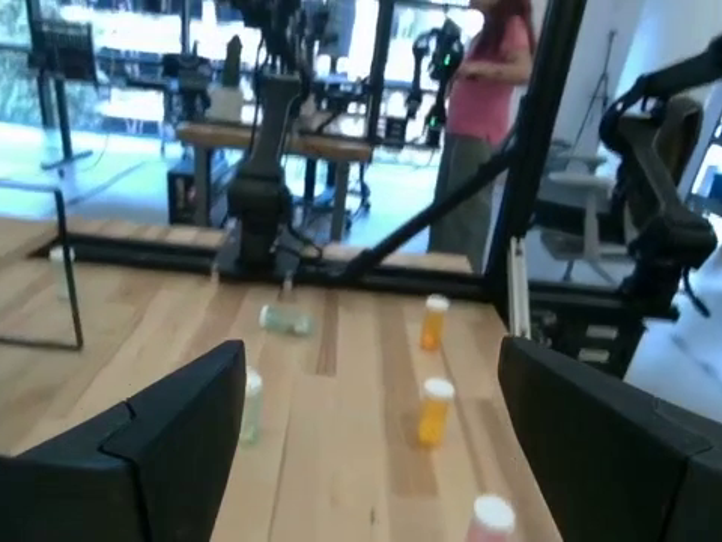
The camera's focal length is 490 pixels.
**Question:** What's the remaining forward stroke to the white cap at x=492, y=509?
**Answer:** approx. 5.9 in

**Question:** What is the lateral distance, with direction, from the gripper tips to the white cap at x=492, y=509?
**Answer:** right by 3.8 in

